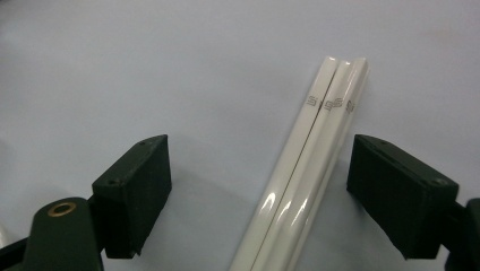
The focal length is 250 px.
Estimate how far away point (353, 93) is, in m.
0.11
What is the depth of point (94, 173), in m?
0.11
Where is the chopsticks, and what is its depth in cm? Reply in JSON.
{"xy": [306, 169], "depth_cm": 9.8}
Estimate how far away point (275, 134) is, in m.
0.12
